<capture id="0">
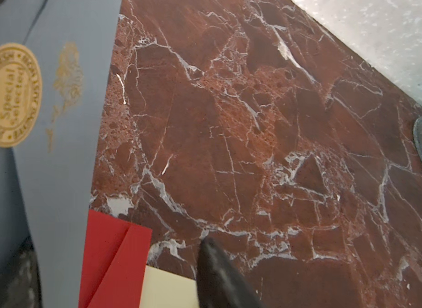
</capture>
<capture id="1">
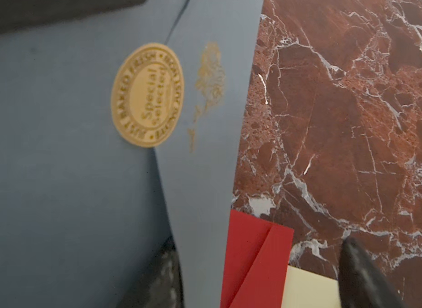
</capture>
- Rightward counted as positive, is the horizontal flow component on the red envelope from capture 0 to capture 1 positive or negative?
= positive
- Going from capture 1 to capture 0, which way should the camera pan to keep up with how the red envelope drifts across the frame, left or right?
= left
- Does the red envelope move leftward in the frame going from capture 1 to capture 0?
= yes
